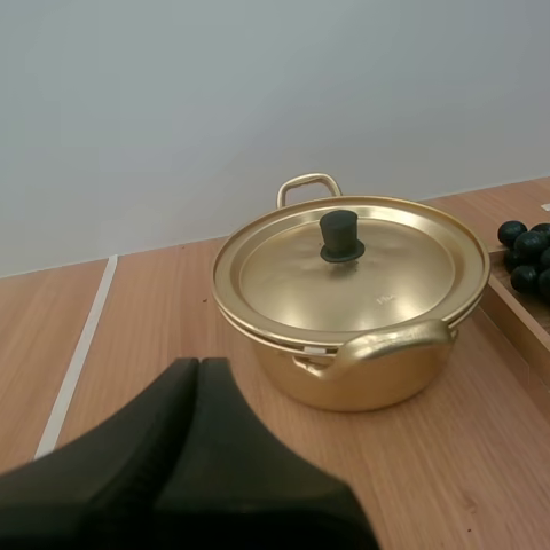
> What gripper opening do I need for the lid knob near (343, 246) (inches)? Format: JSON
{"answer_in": 0.8}
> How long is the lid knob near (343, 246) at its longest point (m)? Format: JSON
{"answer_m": 0.032}
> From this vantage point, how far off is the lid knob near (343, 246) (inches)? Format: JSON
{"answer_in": 10.8}
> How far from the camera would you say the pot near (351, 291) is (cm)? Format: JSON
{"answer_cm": 25.3}
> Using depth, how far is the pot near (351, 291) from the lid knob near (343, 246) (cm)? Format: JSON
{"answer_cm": 3.3}
